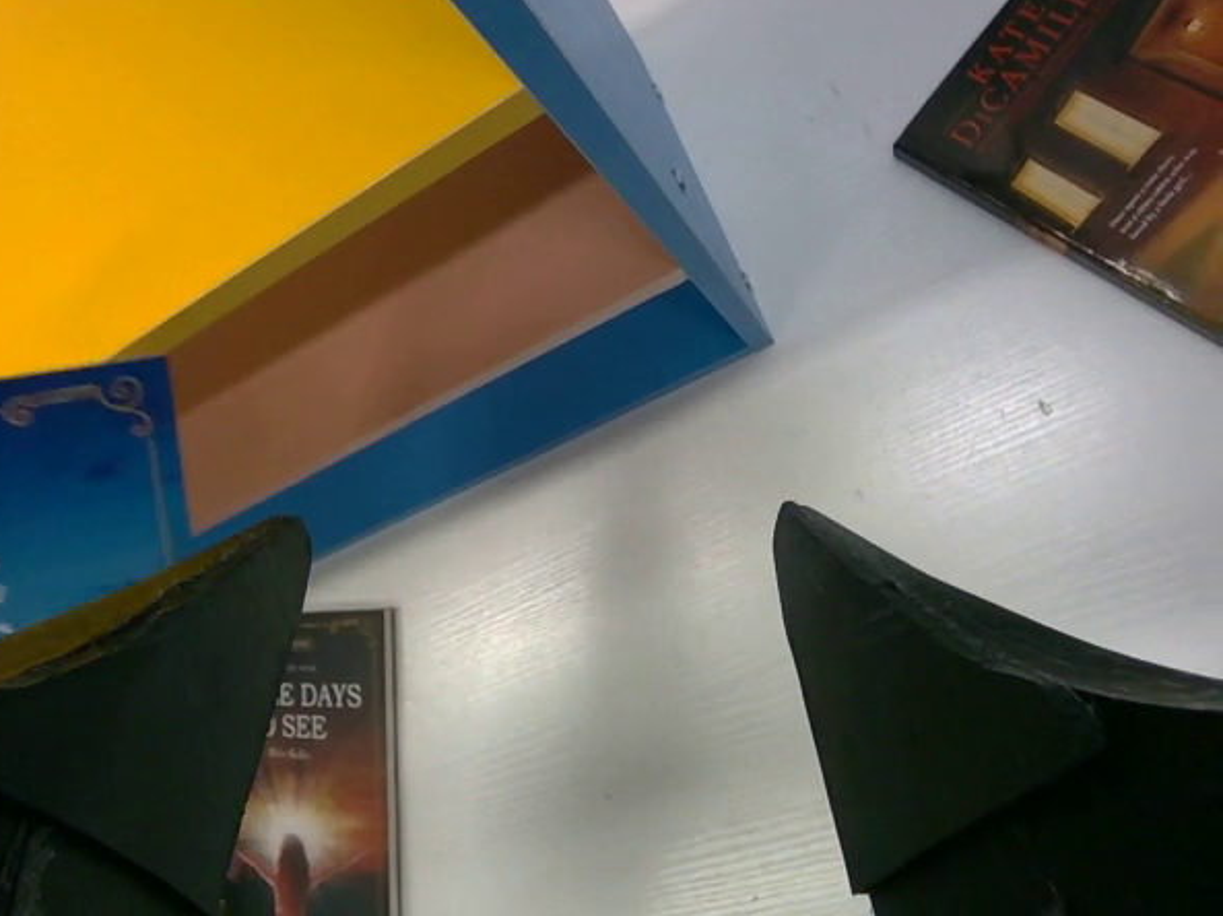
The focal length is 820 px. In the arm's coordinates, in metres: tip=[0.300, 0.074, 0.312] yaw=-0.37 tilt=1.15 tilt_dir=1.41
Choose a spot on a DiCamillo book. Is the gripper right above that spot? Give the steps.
DiCamillo book: at (1092, 112)
Going straight down, the gripper lands at: (799, 581)
Gap right in the image ≈ 0.149 m
Gap up in the image ≈ 0.203 m
Image right, in the arm's axes = (cos(yaw), sin(yaw)) = (cos(-0.37), sin(-0.37)) = (0.932, -0.362)
Image up, in the arm's axes = (-sin(yaw), cos(yaw)) = (0.362, 0.932)
Move = gap right × image right + gap up × image up = 0.149 × (0.932, -0.362) + 0.203 × (0.362, 0.932) = (0.212, 0.135) m
Goal = tip + move = (0.300, 0.074) + (0.212, 0.135) = (0.512, 0.209) m
Length of the move = √(0.212² + 0.135²) = 0.251 m
Lined up (within 0.02 m)? 0.251 ≥ 0.02, so no
